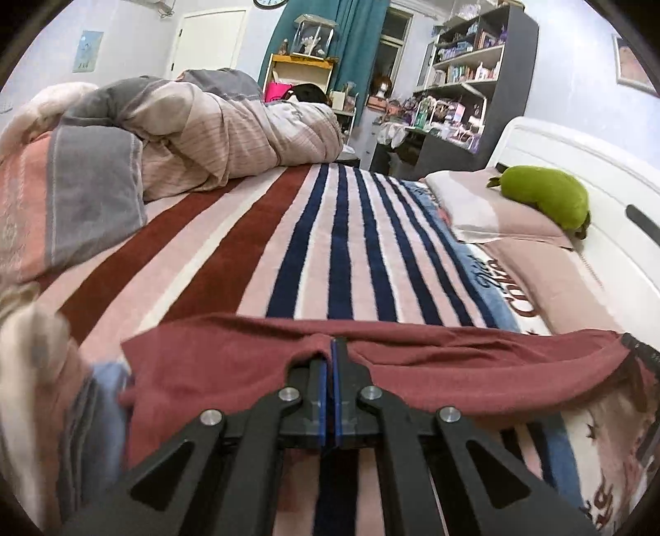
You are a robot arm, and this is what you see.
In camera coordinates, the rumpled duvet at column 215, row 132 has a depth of 43 cm.
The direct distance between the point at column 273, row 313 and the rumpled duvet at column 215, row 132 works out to 42 cm.
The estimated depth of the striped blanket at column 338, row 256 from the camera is 42 cm.
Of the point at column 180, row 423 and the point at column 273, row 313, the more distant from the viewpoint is the point at column 273, row 313.
